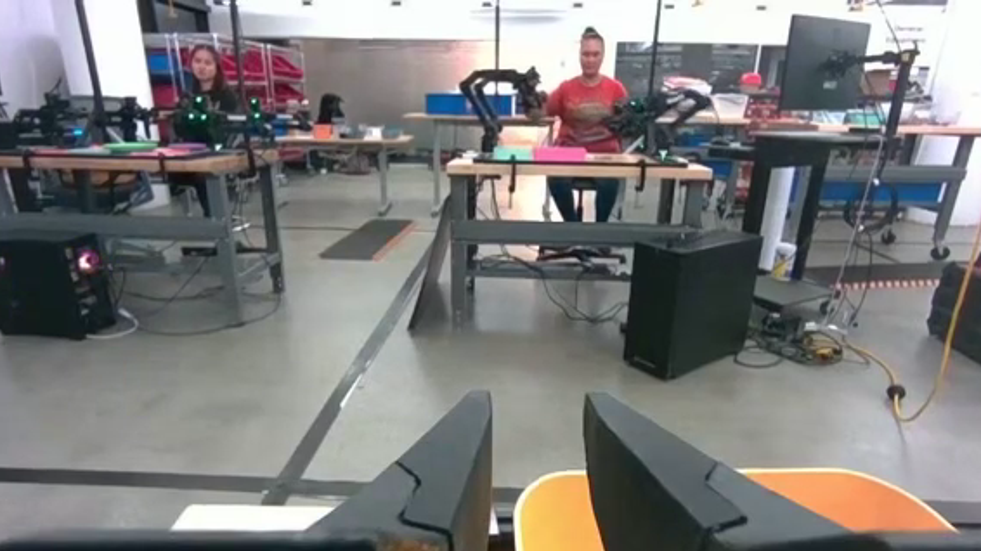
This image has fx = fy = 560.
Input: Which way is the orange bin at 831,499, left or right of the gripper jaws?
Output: Right, judging by the image.
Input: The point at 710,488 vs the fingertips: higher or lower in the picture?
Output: The point at 710,488 is lower in the picture.
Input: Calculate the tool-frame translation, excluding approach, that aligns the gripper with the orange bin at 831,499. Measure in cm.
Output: It's 17.1 cm to the right and 13.6 cm down in the gripper's frame.
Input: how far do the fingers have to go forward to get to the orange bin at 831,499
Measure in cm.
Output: The orange bin at 831,499: 14.8 cm.
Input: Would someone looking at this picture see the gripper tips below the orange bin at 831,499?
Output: No.
